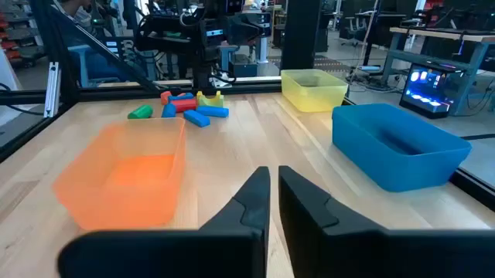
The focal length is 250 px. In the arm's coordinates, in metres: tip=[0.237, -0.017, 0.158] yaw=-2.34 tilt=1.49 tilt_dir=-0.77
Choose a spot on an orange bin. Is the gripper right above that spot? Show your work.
Orange bin: pixel (124, 174)
Going straight down, the gripper lands: below the image
Error right in the image ≈ -0.204 m
Error up in the image ≈ 0.241 m
Image right, in the arm's axes = (cos(yaw), sin(yaw)) = (cos(-2.34), sin(-2.34)) = (-0.696, -0.718)
Image up, in the arm's axes = (-sin(yaw), cos(yaw)) = (0.718, -0.696)
Move = error right × image right + error up × image up = -0.204 × (-0.696, -0.718) + 0.241 × (0.718, -0.696) = (0.315, -0.021) m
Target = tip + move = (0.237, -0.017) + (0.315, -0.021) = (0.552, -0.038) m
Length of the move = √(0.315² + (-0.021)²) = 0.316 m
Lined up (within 0.02 m)? 0.316 ≥ 0.02, so no
